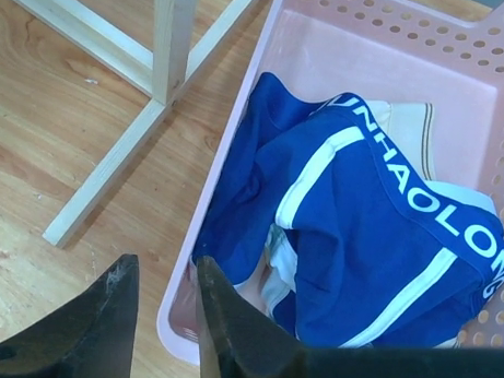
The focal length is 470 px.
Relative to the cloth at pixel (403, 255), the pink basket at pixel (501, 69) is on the right in the image.
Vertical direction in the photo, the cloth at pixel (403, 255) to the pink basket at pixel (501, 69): up.
